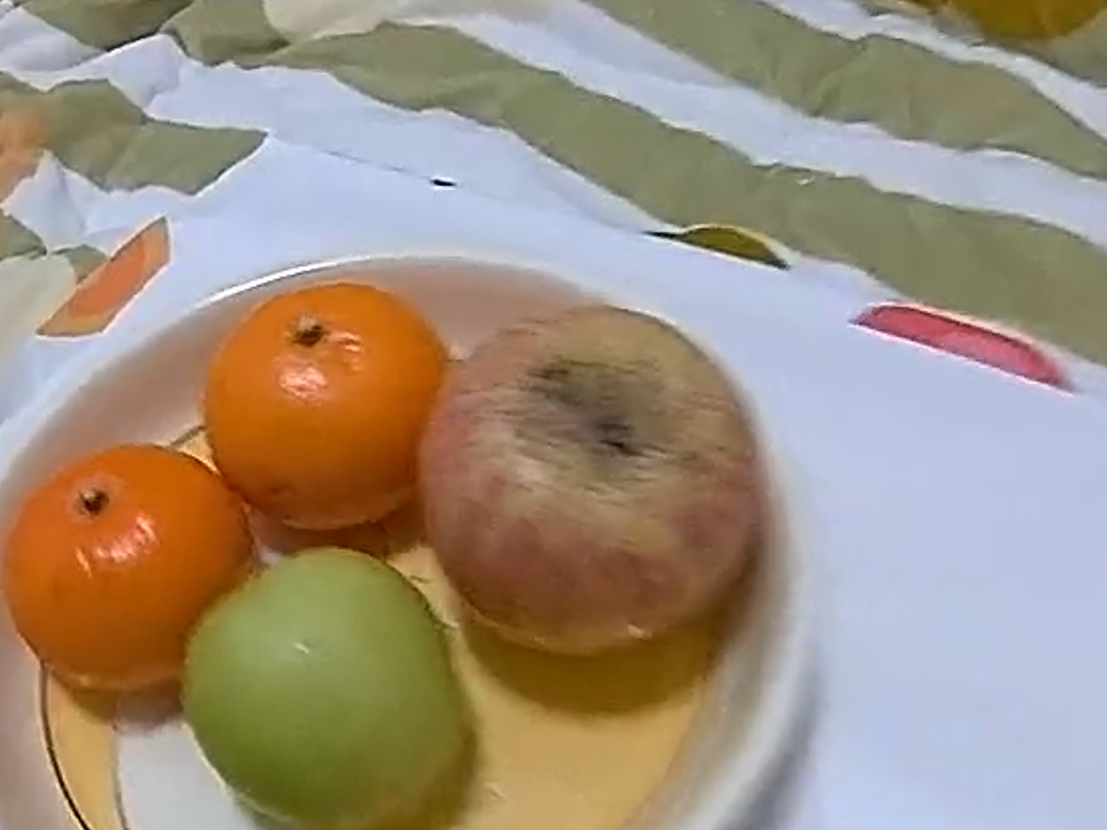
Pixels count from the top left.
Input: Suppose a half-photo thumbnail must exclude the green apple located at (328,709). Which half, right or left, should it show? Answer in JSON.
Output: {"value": "right"}
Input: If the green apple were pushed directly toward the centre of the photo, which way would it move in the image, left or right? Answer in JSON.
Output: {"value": "right"}
